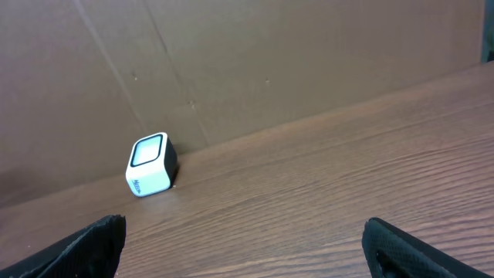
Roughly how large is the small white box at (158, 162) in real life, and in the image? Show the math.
Physical span ≈ 11.2 cm
Opposite edges: (126, 173), (176, 156)
Apparent span = √((176 - 126)² + (173 - 156)²) = 53 px
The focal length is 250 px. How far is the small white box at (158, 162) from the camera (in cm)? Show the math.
Depth = focal length · physical span / apparent span = 250 · 11.2 / 53 = 52.8 cm
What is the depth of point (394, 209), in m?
0.300
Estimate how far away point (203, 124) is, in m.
0.634
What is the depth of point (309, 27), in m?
0.532
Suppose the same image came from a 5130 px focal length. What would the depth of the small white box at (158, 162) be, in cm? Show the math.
Depth = focal length · physical span / apparent span = 5130 · 11.2 / 53 = 1084.1 cm
